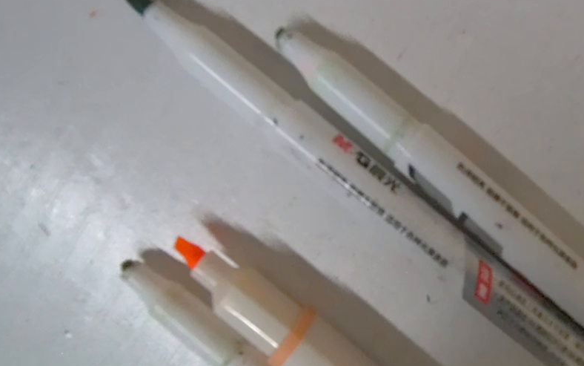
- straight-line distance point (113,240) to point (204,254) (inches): 0.9
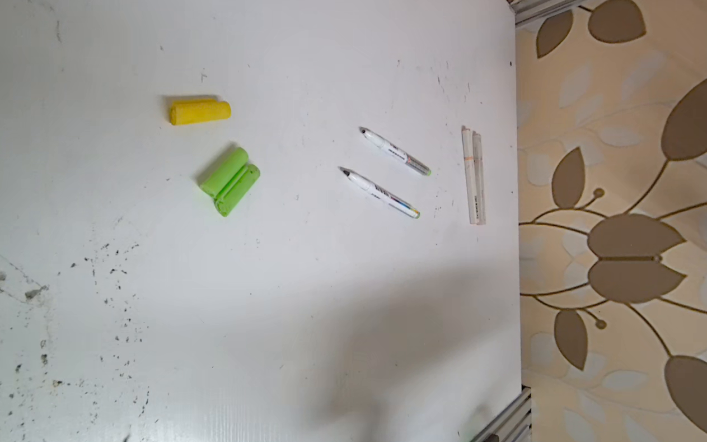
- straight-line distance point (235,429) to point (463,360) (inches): 15.1
